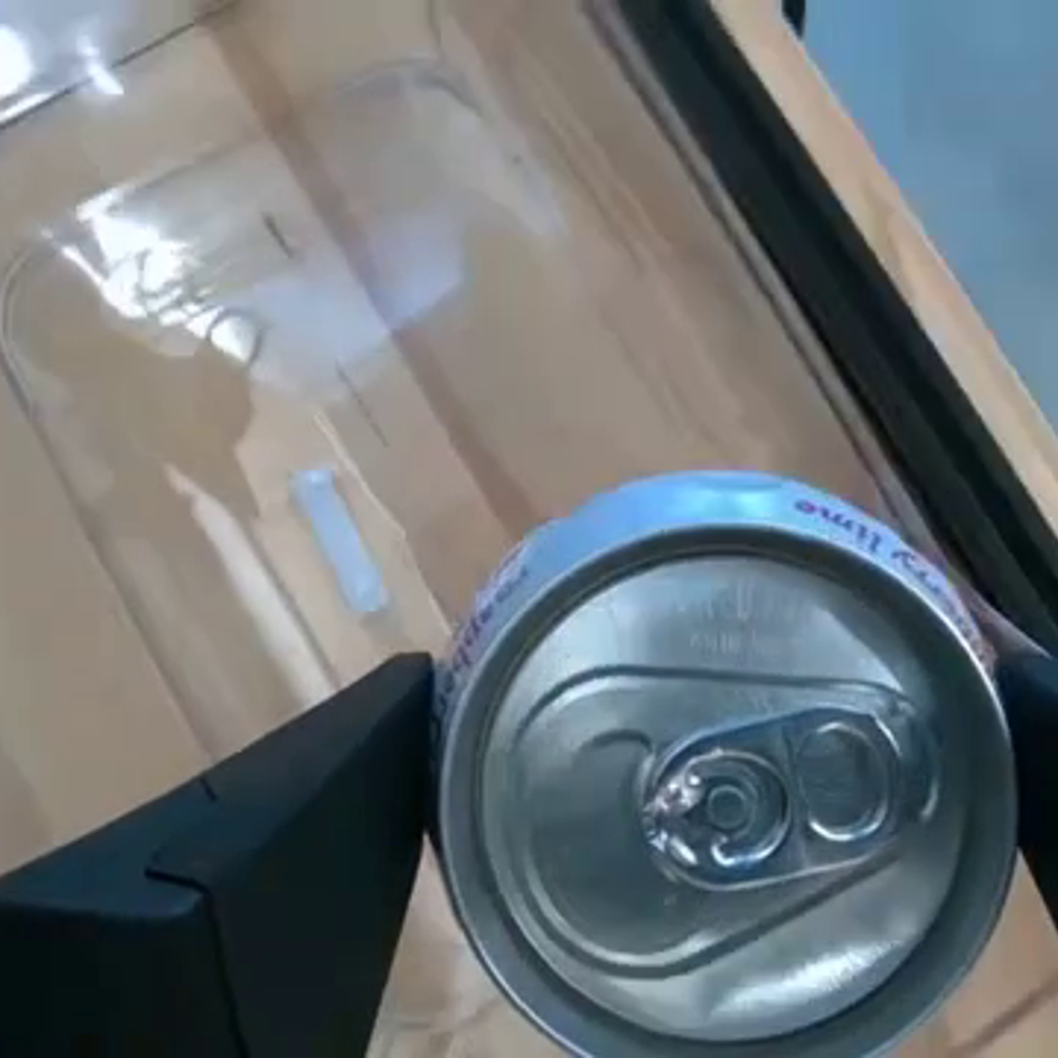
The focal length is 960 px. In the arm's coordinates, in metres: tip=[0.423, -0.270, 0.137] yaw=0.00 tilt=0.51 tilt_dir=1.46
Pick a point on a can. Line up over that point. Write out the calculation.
Can: at (724, 768)
Going straight down, the gripper lands at: (728, 693)
Gap right in the picture ~ -0.003 m
Gap up in the picture ~ -0.007 m
Picture right, in the arm's axes = (cos(yaw), sin(yaw)) = (cos(0.00), sin(0.00)) = (1.000, 0.000)
Picture up, in the arm's axes = (-sin(yaw), cos(yaw)) = (0.000, 1.000)
Move = gap right * picture right + gap up * picture up = -0.003 * (1.000, 0.000) + (-0.007) * (0.000, 1.000) = (-0.003, -0.007) m
New position = tip + move = (0.423, -0.270) + (-0.003, -0.007) = (0.420, -0.277) m
Length of the move = sqrt((-0.003)**2 + (-0.007)**2) = 0.008 m
Lined up already (within 0.02 m)? 0.008 < 0.02, so yes
